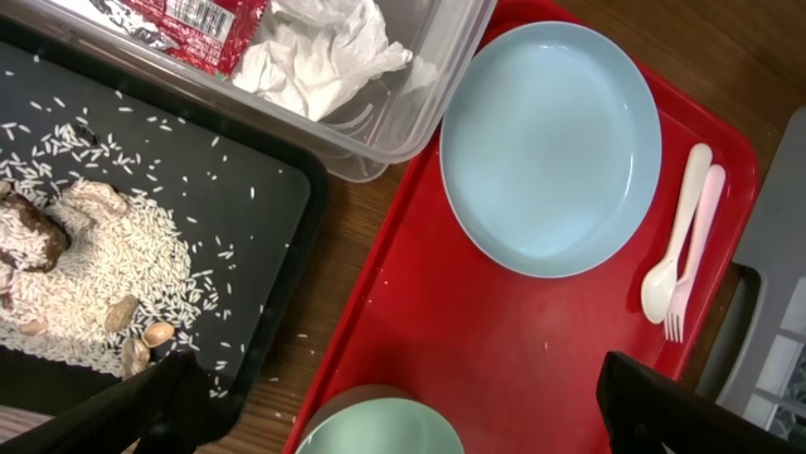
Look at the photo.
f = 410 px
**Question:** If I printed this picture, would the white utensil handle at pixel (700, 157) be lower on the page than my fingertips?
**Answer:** no

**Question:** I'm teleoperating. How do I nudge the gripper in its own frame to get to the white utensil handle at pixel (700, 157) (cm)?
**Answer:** right by 25.4 centimetres, down by 2.6 centimetres, forward by 26.7 centimetres

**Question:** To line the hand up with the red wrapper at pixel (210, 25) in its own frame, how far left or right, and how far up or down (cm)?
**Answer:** left by 10.5 centimetres, up by 7.4 centimetres

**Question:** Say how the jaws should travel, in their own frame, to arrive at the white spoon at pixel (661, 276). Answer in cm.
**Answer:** right by 22.0 centimetres, down by 11.7 centimetres, forward by 22.1 centimetres

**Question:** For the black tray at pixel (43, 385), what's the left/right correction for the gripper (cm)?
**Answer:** left by 21.8 centimetres

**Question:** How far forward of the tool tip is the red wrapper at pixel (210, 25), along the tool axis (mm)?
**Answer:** ~178 millimetres

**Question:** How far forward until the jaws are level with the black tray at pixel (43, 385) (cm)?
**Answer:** ~10.7 centimetres

